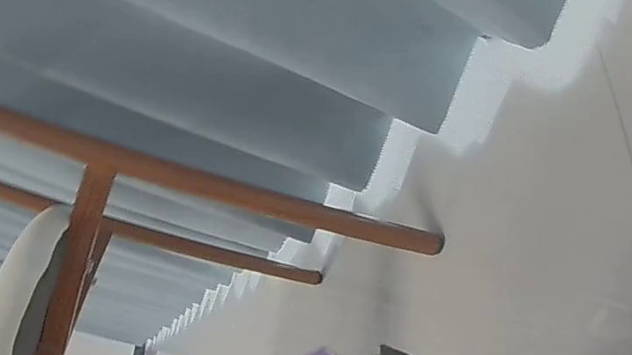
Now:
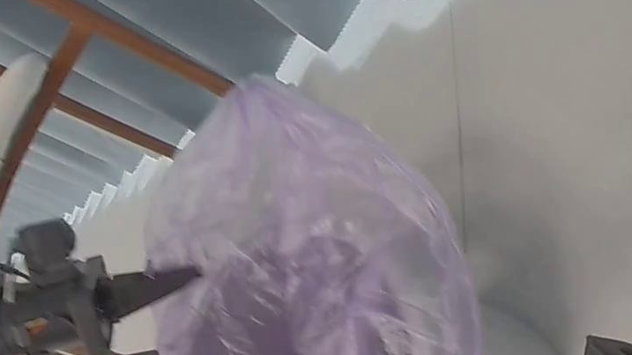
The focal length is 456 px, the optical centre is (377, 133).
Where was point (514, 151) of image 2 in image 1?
out of view
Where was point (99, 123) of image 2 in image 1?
[173, 246]
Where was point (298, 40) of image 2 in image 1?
[395, 124]
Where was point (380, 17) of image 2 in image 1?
[499, 76]
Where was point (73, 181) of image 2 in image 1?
[181, 282]
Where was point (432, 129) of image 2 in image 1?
[609, 250]
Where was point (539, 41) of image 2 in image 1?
out of view
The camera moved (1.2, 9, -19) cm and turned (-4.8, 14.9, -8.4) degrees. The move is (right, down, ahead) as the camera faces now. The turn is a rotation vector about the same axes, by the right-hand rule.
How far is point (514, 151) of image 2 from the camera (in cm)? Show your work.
Match in image 1: out of view, so can't triangulate
Depth ≈ 47.9 cm
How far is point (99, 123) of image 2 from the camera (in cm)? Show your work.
Match in image 1: (173, 246)
Lens distortion: too large to triangulate
Depth ≈ 78.5 cm
